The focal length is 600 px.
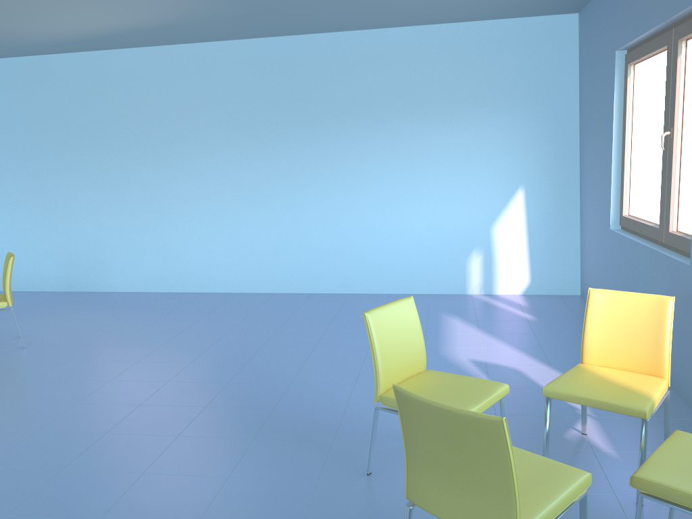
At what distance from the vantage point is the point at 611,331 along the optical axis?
2591 millimetres

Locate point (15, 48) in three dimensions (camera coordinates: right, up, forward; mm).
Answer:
(-3228, 2054, 5848)

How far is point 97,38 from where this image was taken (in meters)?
5.55

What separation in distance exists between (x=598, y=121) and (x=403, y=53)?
6.24 ft

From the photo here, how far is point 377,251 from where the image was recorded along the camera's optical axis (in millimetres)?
5765

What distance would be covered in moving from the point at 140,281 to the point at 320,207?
215cm

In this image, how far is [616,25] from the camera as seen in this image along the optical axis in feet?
13.7

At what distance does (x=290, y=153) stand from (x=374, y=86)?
1022mm

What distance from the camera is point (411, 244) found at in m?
5.68

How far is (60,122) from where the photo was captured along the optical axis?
20.5ft

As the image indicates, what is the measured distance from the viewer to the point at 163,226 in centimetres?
620

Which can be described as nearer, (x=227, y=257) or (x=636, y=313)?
(x=636, y=313)

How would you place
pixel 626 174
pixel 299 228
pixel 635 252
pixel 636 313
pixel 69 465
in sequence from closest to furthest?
pixel 636 313 → pixel 69 465 → pixel 635 252 → pixel 626 174 → pixel 299 228

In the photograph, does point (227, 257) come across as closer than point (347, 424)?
No

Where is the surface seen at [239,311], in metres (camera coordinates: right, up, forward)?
(-0.96, -0.46, 5.38)

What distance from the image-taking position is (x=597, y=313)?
2.63 metres

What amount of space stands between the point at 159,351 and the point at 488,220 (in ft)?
10.2

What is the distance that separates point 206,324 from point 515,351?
249 cm

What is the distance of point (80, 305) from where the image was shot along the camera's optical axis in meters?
5.90

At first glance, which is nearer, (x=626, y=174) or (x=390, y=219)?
(x=626, y=174)

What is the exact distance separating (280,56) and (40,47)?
2341 millimetres

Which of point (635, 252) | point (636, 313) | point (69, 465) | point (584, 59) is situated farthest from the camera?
point (584, 59)

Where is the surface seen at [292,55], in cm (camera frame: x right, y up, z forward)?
(-51, 197, 578)
